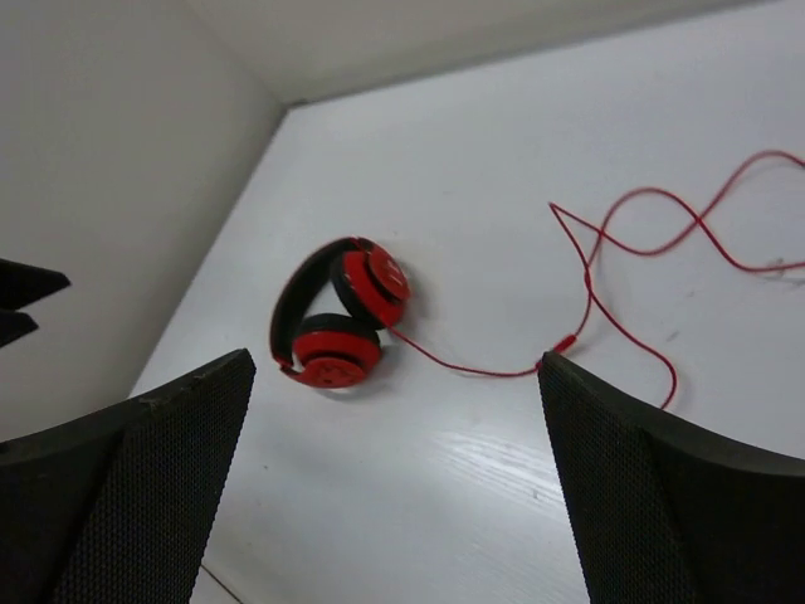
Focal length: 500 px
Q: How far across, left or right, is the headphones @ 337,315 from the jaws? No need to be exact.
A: 7 centimetres left, approximately.
